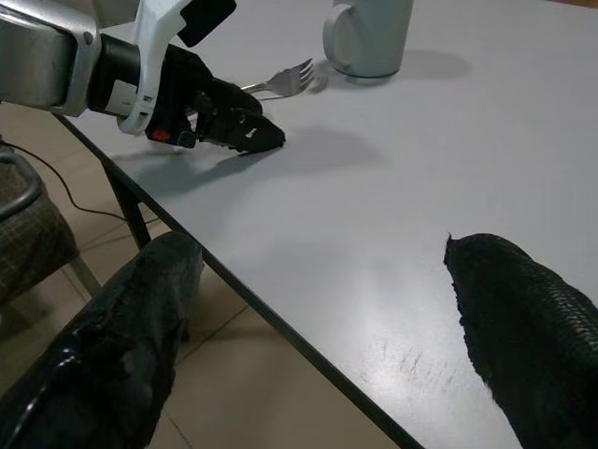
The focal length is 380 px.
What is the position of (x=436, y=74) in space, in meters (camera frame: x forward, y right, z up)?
(0.395, 0.147, 0.156)

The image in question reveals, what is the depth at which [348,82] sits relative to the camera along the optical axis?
388 mm

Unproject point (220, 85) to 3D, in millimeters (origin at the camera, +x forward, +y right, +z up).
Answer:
(271, -55, 99)

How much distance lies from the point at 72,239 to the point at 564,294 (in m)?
0.843

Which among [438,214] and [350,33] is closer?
[438,214]

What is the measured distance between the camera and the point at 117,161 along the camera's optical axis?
1.039 ft

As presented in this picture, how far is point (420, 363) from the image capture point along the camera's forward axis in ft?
0.610

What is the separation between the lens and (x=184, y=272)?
8.8 centimetres

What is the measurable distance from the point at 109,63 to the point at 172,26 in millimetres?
44

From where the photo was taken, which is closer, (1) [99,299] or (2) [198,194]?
(1) [99,299]

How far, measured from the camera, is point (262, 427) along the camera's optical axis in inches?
30.81

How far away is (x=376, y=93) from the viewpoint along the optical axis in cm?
37.1

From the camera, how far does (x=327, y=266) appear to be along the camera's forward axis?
22.9cm

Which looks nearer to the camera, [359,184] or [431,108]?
[359,184]

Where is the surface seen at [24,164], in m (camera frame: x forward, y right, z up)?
(0.745, -0.536, 0.117)

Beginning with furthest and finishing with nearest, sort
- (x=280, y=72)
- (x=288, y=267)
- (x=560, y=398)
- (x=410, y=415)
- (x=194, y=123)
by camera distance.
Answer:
(x=280, y=72) → (x=194, y=123) → (x=288, y=267) → (x=410, y=415) → (x=560, y=398)

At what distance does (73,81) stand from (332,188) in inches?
6.97

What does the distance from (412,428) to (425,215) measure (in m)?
0.134

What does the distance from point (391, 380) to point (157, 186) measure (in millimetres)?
214

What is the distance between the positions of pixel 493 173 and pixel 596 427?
25.3cm

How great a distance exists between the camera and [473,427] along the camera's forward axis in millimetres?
165

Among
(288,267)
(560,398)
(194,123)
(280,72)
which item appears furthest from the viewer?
(280,72)

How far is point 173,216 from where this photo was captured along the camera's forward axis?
0.881 ft
